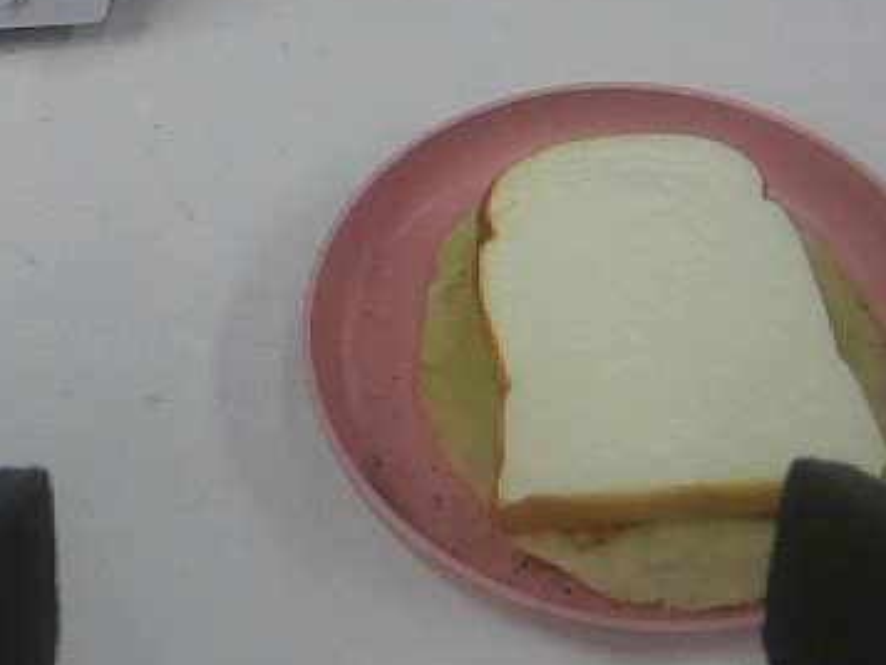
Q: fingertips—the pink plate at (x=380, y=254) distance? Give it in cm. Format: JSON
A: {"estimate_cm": 32.0}
